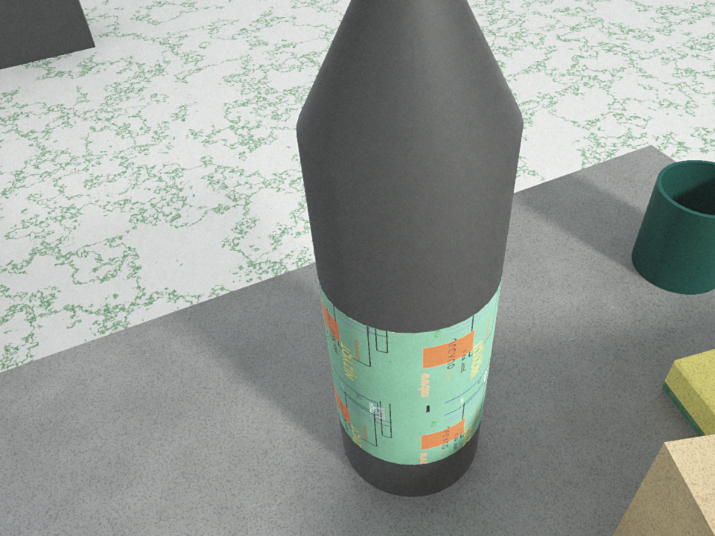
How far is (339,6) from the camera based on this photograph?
2792mm

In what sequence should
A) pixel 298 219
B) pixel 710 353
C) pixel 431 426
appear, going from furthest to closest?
pixel 298 219
pixel 710 353
pixel 431 426

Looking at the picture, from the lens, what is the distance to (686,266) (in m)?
0.458

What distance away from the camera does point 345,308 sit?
273mm

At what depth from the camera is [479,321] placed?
11.02 inches

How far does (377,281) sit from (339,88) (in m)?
0.076

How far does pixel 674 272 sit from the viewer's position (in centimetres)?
46.6

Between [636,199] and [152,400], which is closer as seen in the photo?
[152,400]

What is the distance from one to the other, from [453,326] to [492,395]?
17.3 cm

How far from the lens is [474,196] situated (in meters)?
0.223

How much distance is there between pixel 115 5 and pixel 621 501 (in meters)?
3.210

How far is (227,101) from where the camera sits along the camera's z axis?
2.252 metres

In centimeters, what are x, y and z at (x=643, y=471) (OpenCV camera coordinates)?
(17.3, 12.3, 37.9)

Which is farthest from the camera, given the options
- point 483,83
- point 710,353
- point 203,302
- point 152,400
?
point 203,302

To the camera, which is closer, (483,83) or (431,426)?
(483,83)

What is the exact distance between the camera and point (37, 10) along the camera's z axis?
2.466 metres

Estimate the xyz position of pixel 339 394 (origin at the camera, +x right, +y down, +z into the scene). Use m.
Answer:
(-0.010, 0.069, 0.342)

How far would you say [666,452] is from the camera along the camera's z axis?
0.262 metres

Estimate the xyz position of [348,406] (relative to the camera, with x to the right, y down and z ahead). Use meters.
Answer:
(-0.005, 0.074, 0.336)

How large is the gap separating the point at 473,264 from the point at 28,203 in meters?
1.951

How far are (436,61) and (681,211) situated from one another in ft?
1.006

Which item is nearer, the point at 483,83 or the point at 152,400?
the point at 483,83

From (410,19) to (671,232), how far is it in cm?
33.1
